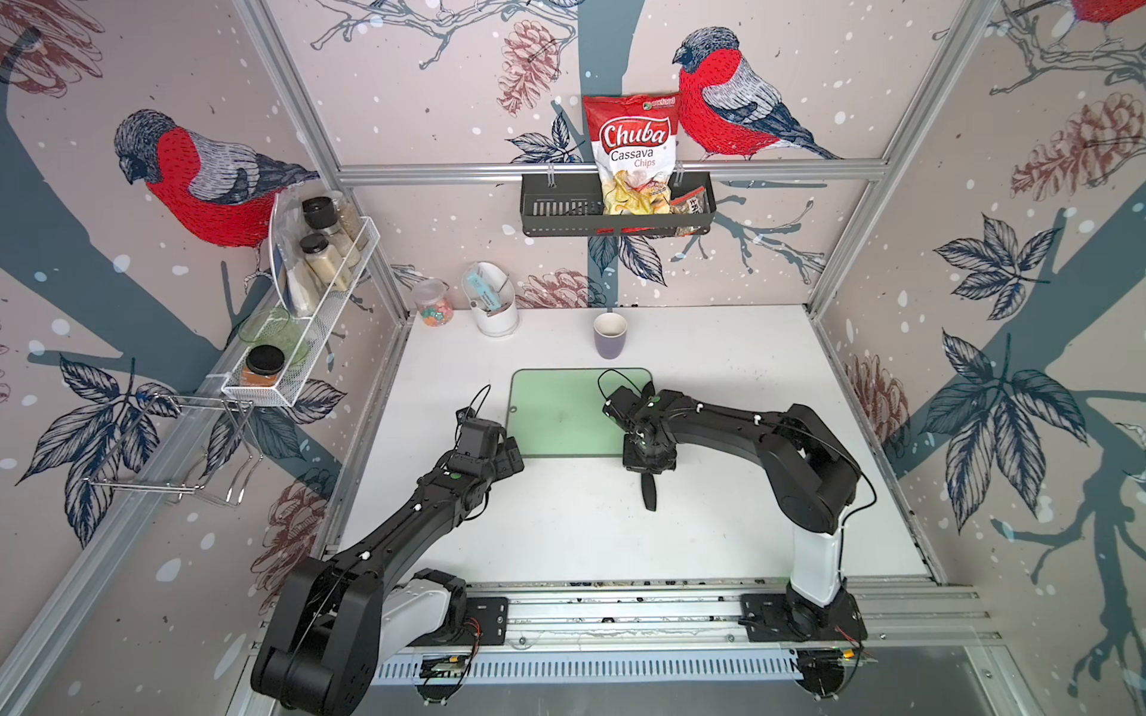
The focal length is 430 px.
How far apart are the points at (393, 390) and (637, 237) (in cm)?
72.7
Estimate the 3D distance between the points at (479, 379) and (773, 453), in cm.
75.4
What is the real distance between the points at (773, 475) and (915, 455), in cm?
62.2
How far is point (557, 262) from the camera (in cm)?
117.6
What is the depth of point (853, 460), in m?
0.529
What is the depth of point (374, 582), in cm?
43.1
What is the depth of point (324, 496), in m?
0.924
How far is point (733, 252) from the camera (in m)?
1.164
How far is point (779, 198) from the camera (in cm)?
104.8
